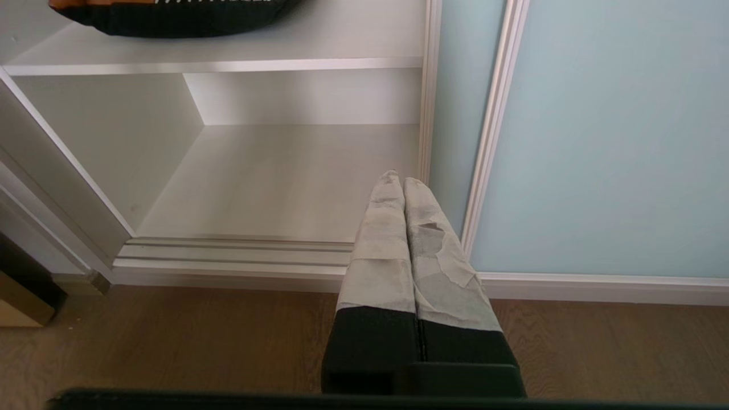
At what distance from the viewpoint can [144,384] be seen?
0.737 meters

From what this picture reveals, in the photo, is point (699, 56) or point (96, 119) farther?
point (96, 119)

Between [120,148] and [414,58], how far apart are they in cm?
76.0

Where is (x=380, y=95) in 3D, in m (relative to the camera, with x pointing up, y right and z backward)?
(0.342, 0.049, -1.135)

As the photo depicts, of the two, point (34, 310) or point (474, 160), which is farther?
point (34, 310)

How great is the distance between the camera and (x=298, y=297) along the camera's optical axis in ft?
2.911

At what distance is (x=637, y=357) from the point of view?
0.767 m

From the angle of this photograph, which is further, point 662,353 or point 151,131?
point 151,131

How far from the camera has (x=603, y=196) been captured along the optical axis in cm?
62.5

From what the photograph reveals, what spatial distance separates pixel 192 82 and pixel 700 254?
136.3 centimetres

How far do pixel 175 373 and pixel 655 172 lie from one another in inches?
38.51

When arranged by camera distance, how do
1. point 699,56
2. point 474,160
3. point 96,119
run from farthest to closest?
point 96,119 → point 474,160 → point 699,56

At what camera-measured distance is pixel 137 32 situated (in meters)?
0.636

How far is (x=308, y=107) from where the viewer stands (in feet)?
3.866

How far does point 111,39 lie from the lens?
0.661 m

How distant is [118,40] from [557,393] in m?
1.063

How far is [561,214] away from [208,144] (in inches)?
39.92

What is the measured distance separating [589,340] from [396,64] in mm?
721

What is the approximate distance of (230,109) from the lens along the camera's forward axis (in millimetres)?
1198

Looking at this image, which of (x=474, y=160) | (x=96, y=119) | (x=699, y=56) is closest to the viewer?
(x=699, y=56)

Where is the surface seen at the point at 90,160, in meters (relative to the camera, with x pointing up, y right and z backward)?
(0.102, -0.612, -0.816)

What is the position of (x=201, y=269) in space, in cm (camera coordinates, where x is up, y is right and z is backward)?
(-15.1, -39.2, -88.5)

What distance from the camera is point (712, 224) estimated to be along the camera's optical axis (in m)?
0.651
